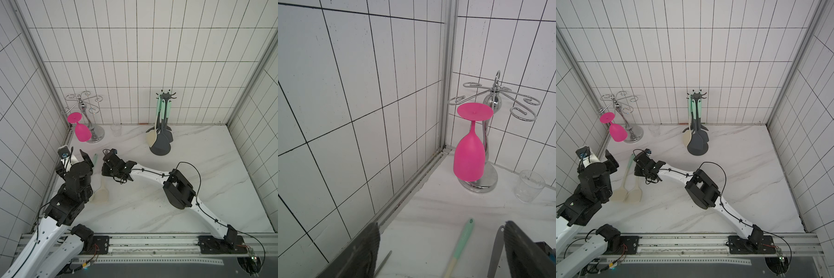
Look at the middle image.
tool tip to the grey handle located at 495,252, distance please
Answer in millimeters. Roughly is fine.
366 millimeters
